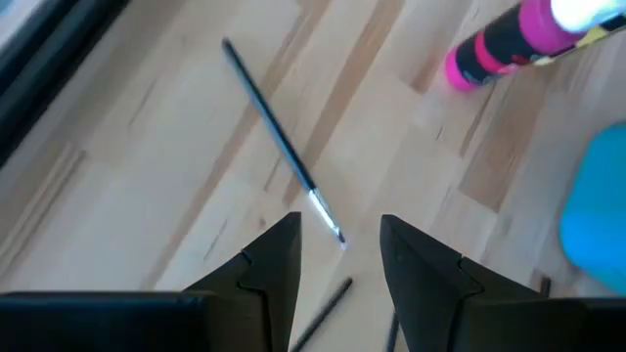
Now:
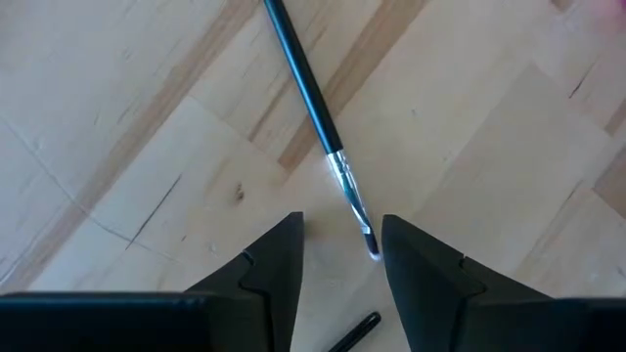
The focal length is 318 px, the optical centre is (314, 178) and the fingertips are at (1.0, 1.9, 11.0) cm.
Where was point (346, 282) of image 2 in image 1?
[329, 263]
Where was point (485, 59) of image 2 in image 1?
[386, 126]
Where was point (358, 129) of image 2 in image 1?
[323, 176]
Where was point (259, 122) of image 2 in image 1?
[268, 180]
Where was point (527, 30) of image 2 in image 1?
[406, 107]
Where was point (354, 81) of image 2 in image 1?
[318, 149]
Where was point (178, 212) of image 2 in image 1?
[229, 237]
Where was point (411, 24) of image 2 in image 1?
[344, 113]
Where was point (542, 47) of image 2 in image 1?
[416, 115]
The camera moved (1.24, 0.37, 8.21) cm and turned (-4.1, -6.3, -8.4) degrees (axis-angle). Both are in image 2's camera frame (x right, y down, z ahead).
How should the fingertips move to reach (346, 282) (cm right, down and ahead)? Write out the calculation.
Match in image 1: (329, 263)
Lens distortion: small
Without the rotation = (329, 263) rotated by (4.1, 6.3, 8.4) degrees = (353, 244)
Shift in y = 244 − 282 = -38 px
Pixels from centre = 244 − 178 = 66 px
Depth = (focal length × move down − pixels from centre × move ahead) ÷ shift = (318 × 0.37 − 66 × 8.21) ÷ (-38) = (117.66 − 541.86) ÷ (-38) = -424.2 ÷ (-38) = 11.2 cm
Right of the camera = (x − centre x) × depth ÷ focal length = (346 − 314) × 11.2 ÷ 318 = 1.1 cm
Down from the camera = (y − centre y) × depth ÷ focal length = (282 − 178) × 11.2 ÷ 318 = 3.7 cm
Offset = (right, down, depth) − fingertips = (1.1, 3.7, 11.2) − (1.0, 1.9, 11.0) = (0.1, 1.8, 0.2) cm
Would the fingertips close on that exact spot? maybe
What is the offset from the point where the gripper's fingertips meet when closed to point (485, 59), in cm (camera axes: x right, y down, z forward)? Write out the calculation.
Match in image 1: (386, 126)
Lens distortion: small
Without the rotation = (386, 126) rotated by (4.1, 6.3, 8.4) degrees = (434, 115)
Shift in y = 115 − 59 = 56 px
Pixels from centre = 115 − 178 = -63 px
Depth = (focal length × move down − pixels from centre × move ahead) ÷ shift = (318 × 0.37 − (-63) × 8.21) ÷ 56 = (117.66 − (-517.23)) ÷ 56 = 634.89 ÷ 56 = 11.3 cm
Right of the camera = (x − centre x) × depth ÷ focal length = (485 − 314) × 11.3 ÷ 318 = 6.1 cm
Down from the camera = (y − centre y) × depth ÷ focal length = (59 − 178) × 11.3 ÷ 318 = -4.2 cm
Offset = (right, down, depth) − fingertips = (6.1, -4.2, 11.3) − (1.0, 1.9, 11.0) = (5.1, -6.1, 0.3) cm
Would the fingertips close on that exact spot? no
